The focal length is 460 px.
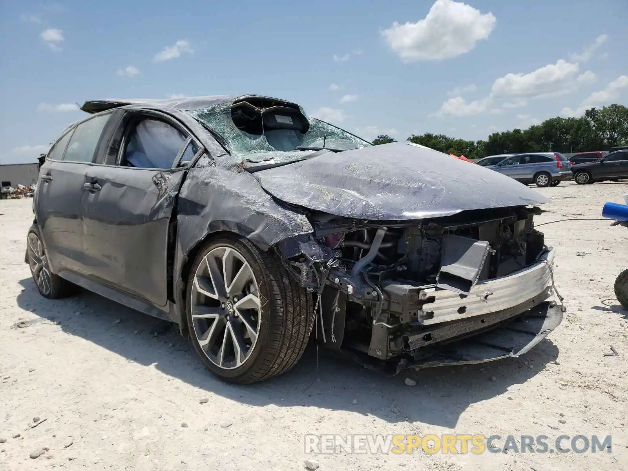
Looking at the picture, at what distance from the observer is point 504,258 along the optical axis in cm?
321

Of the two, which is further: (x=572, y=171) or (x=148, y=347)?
(x=572, y=171)

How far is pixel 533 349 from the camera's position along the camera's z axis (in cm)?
332

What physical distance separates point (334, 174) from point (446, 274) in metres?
0.88

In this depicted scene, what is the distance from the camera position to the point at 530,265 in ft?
10.1

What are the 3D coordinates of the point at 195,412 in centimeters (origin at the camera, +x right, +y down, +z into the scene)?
(-65, 98, 255)

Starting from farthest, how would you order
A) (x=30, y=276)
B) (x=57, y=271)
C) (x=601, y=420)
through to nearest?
(x=30, y=276)
(x=57, y=271)
(x=601, y=420)

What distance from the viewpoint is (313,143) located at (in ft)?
12.7

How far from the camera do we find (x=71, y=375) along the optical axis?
3035 millimetres

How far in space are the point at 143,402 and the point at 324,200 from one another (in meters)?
1.56

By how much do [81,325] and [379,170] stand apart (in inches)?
116

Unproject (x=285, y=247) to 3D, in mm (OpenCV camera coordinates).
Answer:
(-156, 67, 2512)

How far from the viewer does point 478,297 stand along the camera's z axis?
2.53 meters

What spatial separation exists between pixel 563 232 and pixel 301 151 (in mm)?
6186

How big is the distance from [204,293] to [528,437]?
1954 mm

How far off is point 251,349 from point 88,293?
308cm

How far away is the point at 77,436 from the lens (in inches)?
92.3

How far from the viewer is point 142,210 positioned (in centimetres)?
321

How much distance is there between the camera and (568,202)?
12.4 meters

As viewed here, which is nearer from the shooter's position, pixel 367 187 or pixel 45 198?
pixel 367 187

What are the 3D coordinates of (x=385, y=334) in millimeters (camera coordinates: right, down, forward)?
(379, 529, 2463)

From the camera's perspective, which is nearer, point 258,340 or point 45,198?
point 258,340

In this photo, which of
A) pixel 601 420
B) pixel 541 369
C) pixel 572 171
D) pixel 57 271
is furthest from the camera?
pixel 572 171
